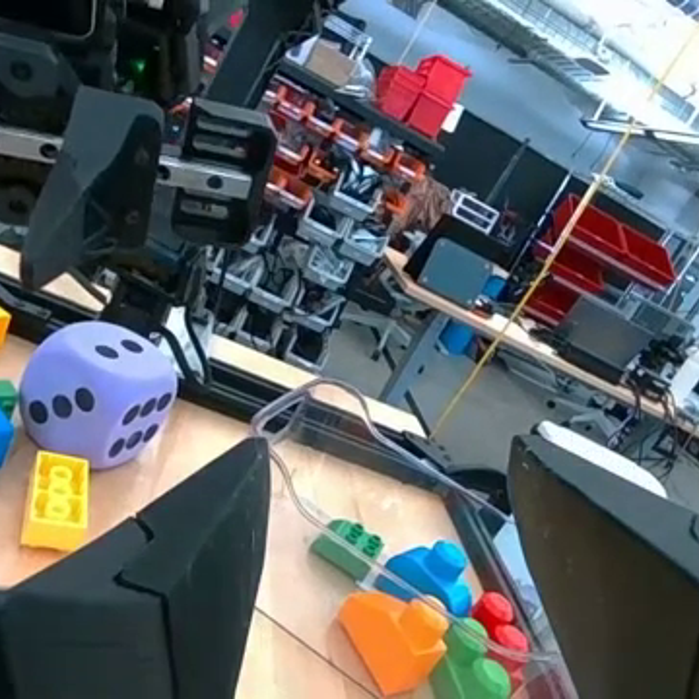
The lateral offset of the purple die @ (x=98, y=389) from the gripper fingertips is 163 mm left.
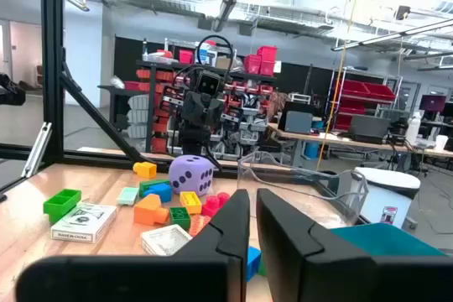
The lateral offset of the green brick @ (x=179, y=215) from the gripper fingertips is 94 mm left.
